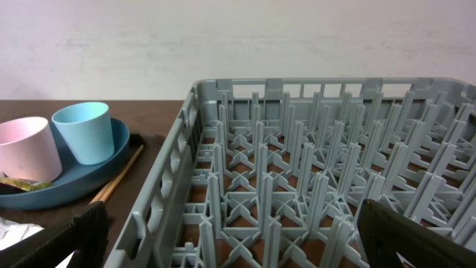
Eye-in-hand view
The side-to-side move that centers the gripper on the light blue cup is 220 millimetres to the left.
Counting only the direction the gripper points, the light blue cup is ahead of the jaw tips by 238 millimetres.
